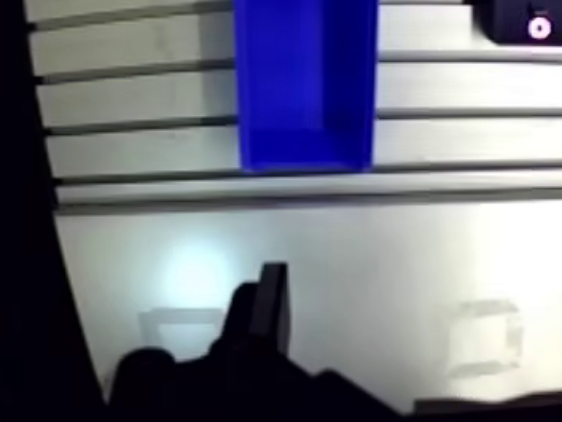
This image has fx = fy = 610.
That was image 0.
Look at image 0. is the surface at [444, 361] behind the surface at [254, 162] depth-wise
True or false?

True.

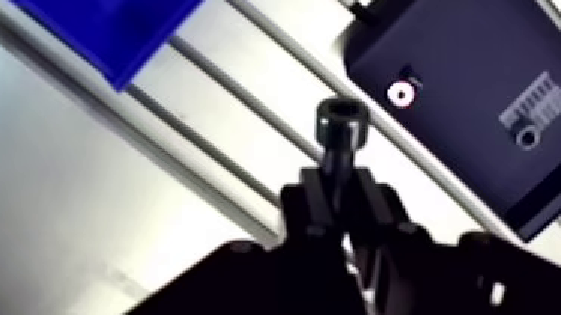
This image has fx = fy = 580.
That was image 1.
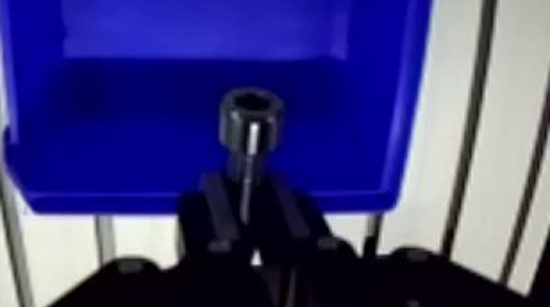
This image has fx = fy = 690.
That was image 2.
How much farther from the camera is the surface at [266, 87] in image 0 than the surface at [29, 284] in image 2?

5.5in.

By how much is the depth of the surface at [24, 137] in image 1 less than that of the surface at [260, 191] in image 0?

5.6in.

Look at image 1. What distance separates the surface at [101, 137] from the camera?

About 16.3in.

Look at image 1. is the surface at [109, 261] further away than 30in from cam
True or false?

False.

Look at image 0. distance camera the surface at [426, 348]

About 23.8in.

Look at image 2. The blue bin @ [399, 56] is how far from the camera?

About 10.4in.

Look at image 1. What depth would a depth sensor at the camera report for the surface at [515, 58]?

About 15.1in.

